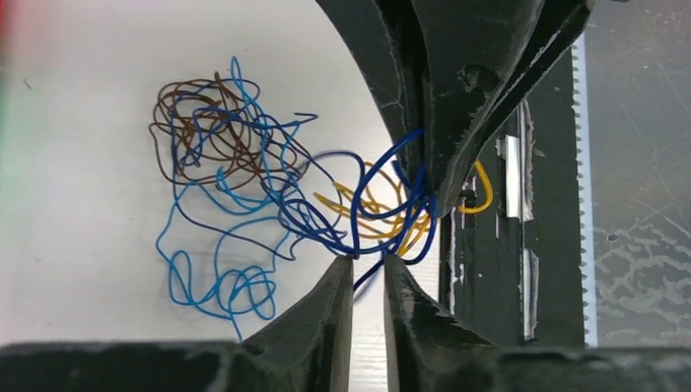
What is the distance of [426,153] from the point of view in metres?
0.12

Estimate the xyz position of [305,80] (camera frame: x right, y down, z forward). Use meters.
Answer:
(-0.031, -0.090, 0.350)

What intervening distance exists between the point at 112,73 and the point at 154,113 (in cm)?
4.3

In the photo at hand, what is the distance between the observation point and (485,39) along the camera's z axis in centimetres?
7.5

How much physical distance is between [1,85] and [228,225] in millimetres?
184

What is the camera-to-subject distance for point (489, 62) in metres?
0.08

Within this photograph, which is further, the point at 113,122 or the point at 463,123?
the point at 113,122

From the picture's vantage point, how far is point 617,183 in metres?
0.37

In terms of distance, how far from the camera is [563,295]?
0.34 meters

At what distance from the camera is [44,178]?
12.34 inches

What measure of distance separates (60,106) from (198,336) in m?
0.19

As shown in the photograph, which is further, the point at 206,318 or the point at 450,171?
the point at 206,318

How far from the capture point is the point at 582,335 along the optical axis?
1.114ft

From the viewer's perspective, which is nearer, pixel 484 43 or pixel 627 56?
pixel 484 43

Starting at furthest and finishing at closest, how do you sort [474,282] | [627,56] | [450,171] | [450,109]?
[627,56]
[474,282]
[450,171]
[450,109]

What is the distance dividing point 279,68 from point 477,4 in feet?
0.98

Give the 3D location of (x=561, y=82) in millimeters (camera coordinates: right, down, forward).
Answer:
(192, -100, 378)

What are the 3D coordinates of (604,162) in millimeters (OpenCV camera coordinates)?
(227, -29, 370)

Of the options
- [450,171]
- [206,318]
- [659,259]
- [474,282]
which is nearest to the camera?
[450,171]

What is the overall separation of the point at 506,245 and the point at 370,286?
0.12 meters

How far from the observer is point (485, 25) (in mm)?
73

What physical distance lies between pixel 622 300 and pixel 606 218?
69 mm

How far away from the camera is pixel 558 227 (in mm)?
354
